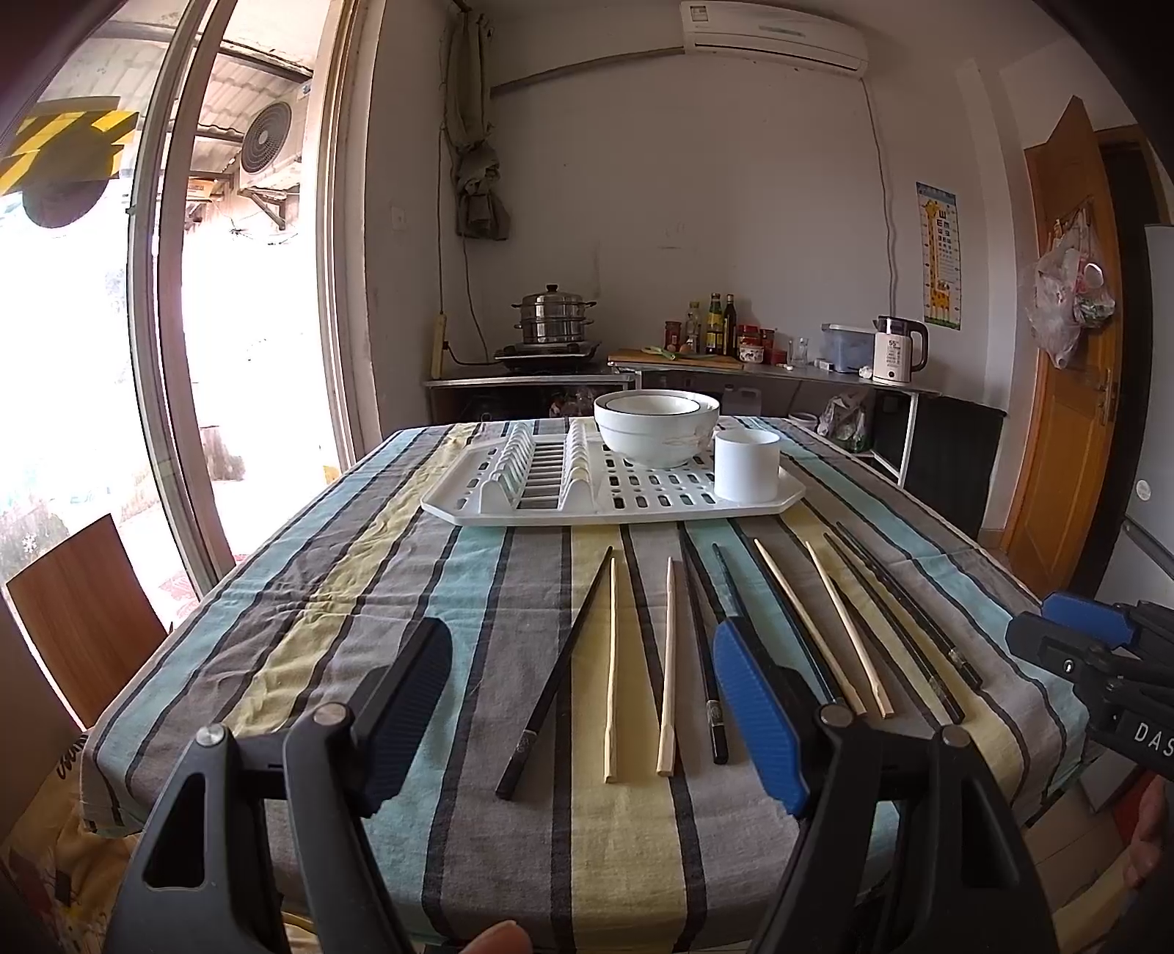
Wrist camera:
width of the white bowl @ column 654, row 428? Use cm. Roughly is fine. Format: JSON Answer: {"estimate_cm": 13}
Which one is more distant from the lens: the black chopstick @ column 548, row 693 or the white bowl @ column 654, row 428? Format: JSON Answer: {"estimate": "white bowl"}
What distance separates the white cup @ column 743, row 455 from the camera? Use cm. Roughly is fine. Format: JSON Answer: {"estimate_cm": 40}
